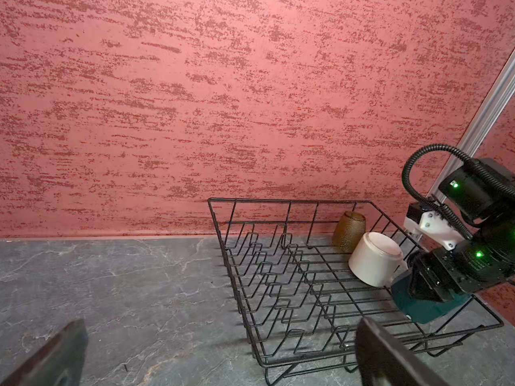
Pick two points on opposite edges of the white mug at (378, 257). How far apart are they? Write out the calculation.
Actual size: about 10.9 cm
Endpoints: (358, 278), (395, 241)
Size in the image = sqrt((395 - 358)^2 + (278 - 241)^2) = 52 px
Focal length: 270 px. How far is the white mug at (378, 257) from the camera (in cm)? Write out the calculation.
Depth = focal length * actual size / size in the image = 270 * 10.9 / 52 = 56.6 cm
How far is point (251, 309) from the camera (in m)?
0.517
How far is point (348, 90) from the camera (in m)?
0.587
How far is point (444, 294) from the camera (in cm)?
40.7
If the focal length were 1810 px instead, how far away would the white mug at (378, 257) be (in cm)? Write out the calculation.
Depth = focal length * actual size / size in the image = 1810 * 10.9 / 52 = 379.4 cm
